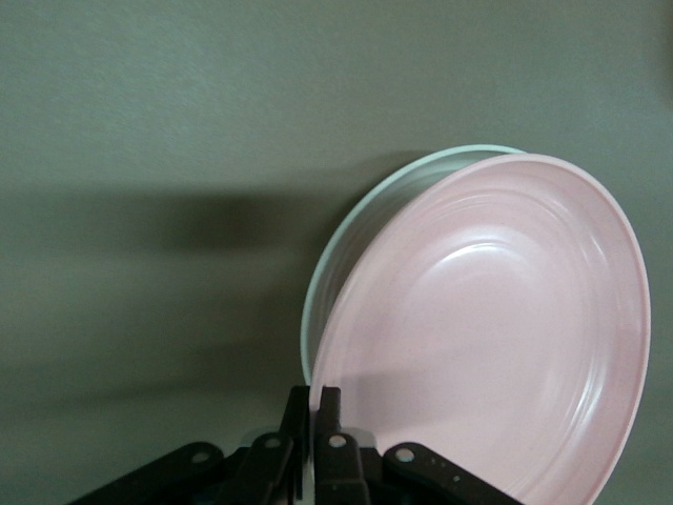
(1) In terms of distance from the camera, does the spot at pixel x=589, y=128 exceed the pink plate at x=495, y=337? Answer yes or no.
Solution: yes
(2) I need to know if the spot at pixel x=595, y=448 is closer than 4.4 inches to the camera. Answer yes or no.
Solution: no
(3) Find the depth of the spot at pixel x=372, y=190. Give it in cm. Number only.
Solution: 22.1
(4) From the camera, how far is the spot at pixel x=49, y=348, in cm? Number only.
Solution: 19.1
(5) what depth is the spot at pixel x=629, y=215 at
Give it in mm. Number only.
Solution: 294
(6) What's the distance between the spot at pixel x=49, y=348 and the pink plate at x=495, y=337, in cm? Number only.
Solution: 21.2
